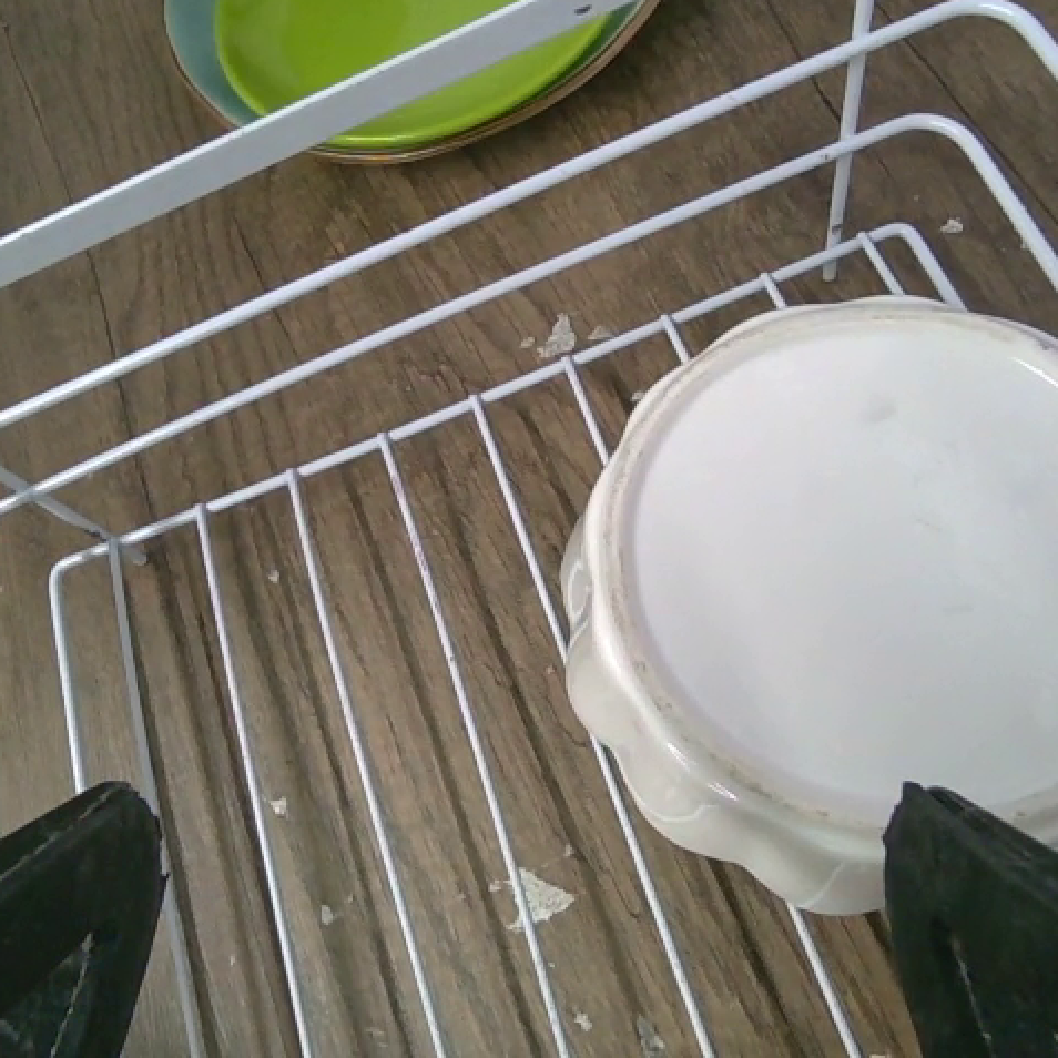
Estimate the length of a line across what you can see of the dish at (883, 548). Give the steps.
True size ~ 12.6 cm
Edges: (752, 873), (1037, 334)
Apparent size = sqrt((1037 - 752)**2 + (873 - 334)**2) = 610 px
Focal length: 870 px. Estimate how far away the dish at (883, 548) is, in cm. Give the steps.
Distance from the camera = focal length * true size / apparent size = 870 * 12.6 / 610 = 18.0 cm
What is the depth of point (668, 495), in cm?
18.3
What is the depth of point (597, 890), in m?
0.223
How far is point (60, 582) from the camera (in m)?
0.264
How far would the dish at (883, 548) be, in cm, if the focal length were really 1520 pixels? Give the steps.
Distance from the camera = focal length * true size / apparent size = 1520 * 12.6 / 610 = 31.4 cm
